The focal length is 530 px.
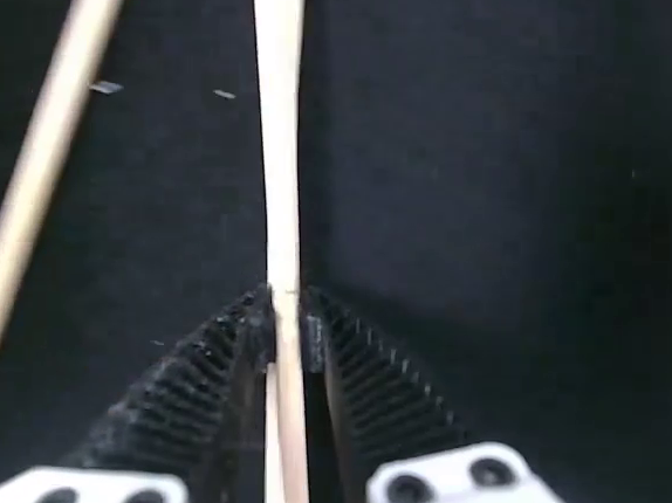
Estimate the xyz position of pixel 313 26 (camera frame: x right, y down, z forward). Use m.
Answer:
(-0.005, -0.051, 0.118)

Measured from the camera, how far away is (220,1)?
0.388 feet

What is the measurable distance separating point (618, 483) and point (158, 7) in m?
0.170

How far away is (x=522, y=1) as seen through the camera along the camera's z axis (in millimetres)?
116

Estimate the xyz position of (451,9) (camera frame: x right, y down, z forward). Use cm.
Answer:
(2.6, -5.4, 11.6)

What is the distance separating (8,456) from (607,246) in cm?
16.2

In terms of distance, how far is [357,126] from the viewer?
121 mm

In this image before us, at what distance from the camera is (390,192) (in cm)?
12.4

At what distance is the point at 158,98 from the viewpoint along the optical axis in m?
0.122

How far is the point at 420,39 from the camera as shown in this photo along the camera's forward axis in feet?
0.384

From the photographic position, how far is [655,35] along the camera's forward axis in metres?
0.120

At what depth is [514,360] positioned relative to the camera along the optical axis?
5.42 inches

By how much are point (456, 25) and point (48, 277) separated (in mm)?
112

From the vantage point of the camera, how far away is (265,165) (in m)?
0.126

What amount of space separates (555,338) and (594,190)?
39 millimetres

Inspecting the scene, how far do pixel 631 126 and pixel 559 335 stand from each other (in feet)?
0.179

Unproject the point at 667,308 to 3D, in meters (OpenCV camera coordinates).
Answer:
(0.087, 0.015, 0.137)

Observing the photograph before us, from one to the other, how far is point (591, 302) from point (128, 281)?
0.117 metres
